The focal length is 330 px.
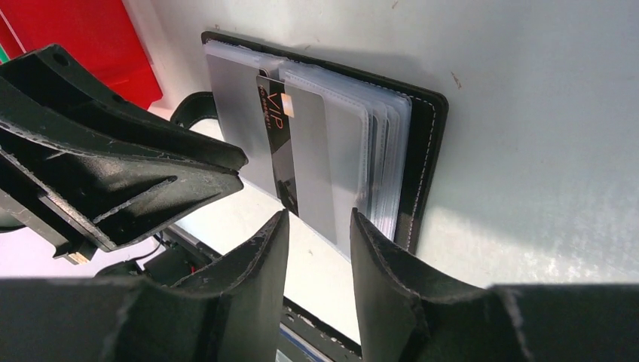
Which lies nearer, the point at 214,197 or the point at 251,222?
the point at 214,197

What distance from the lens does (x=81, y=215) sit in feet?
0.541

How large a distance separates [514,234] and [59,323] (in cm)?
13.3

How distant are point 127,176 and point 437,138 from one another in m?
0.155

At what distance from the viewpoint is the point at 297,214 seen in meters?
0.198

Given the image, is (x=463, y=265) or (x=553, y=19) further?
(x=463, y=265)

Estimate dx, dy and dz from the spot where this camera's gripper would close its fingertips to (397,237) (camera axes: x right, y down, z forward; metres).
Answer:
(0.038, 0.010, 0.009)

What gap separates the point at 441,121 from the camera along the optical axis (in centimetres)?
11.8

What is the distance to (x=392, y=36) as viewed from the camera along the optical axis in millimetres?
117

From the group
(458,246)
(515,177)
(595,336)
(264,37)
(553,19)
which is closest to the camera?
(595,336)

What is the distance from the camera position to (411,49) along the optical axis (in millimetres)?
114

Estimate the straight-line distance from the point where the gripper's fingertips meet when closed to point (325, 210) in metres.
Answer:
0.021

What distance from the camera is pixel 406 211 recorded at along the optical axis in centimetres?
14.6

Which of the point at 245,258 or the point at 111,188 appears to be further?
the point at 111,188

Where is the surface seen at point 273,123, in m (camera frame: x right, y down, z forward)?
(-0.026, -0.031, 0.173)

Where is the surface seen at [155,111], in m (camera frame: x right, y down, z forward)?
(-0.171, -0.072, 0.331)

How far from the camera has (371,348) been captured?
0.088 meters

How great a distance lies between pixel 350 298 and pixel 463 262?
0.113 m

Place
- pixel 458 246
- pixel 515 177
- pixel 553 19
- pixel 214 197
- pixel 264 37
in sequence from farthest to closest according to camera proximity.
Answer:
1. pixel 214 197
2. pixel 264 37
3. pixel 458 246
4. pixel 515 177
5. pixel 553 19

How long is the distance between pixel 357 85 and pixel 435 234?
7.6cm

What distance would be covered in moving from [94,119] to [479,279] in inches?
8.52

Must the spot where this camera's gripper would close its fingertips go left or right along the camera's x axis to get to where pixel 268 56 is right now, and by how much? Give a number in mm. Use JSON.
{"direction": "left", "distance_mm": 25}

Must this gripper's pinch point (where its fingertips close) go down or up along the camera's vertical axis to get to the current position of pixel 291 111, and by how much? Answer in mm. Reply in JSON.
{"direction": "up", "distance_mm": 50}

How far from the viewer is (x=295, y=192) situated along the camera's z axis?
0.612ft

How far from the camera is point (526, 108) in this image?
0.323 ft

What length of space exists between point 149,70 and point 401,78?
9.46 inches

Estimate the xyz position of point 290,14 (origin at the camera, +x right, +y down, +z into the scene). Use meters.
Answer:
(-0.014, -0.075, 0.146)
